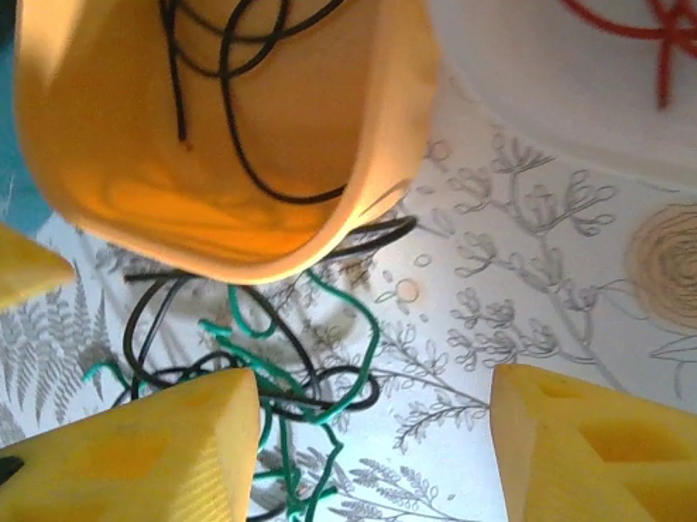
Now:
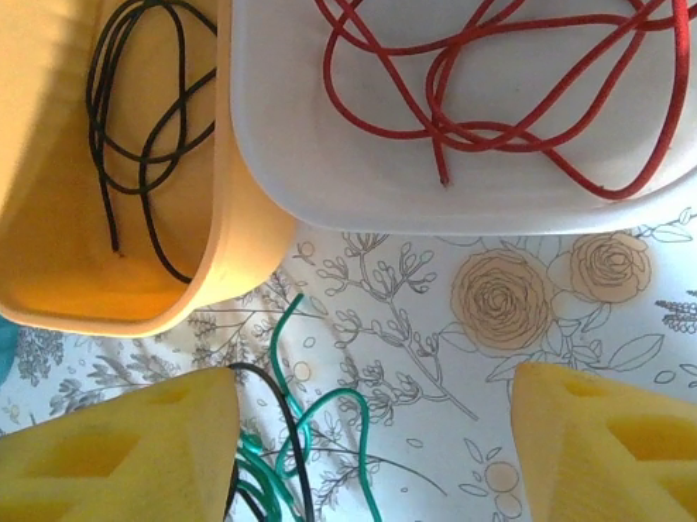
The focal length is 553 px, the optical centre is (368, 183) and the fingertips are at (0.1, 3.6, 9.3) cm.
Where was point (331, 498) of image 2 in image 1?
[418, 430]
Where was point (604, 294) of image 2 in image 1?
out of view
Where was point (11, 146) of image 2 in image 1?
out of view
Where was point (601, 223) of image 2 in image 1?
out of view
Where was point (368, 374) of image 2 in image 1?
[493, 313]
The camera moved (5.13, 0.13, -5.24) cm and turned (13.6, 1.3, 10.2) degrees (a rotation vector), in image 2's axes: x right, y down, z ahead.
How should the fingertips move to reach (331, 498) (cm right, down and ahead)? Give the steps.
In image 1: (418, 430)
Lens distortion: small
Corrected for the turn = (418, 430) rotated by (-13.6, -1.3, -10.2) degrees = (474, 594)
Disparity in x = 474 - 331 = 143 px
Pixels from centre = 474 - 368 = 106 px
Depth = (focal length × move right - pixels from centre × move ahead) / disparity = (553 × 5.13 - 106 × (-5.24)) / 143 = (2836.89 - (-555.44)) / 143 = 3392.33 / 143 = 23.7 cm
Right of the camera = (x - centre x) × depth / focal length = (331 - 368) × 23.7 / 553 = -1.6 cm
Down from the camera = (y - centre y) × depth / focal length = (498 - 183) × 23.7 / 553 = 13.5 cm
From the fingertips = (right, down, depth) - fingertips = (-1.6, 13.5, 23.7) - (0.1, 3.6, 9.3) = (-1.7, 9.9, 14.4) cm
Between the fingers? no
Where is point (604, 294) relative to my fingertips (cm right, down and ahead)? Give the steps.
In image 1: out of view, so can't triangulate
Estimated depth ≈ 19.3 cm
Right of the camera = (x - centre x) × depth / focal length = (604 - 368) × 19.3 / 553 = 8.2 cm
Down from the camera = (y - centre y) × depth / focal length = (294 - 183) × 19.3 / 553 = 3.9 cm
From the fingertips = (right, down, depth) - fingertips = (8.2, 3.9, 19.3) - (0.1, 3.6, 9.3) = (8.1, 0.3, 10.0) cm
Between the fingers? no
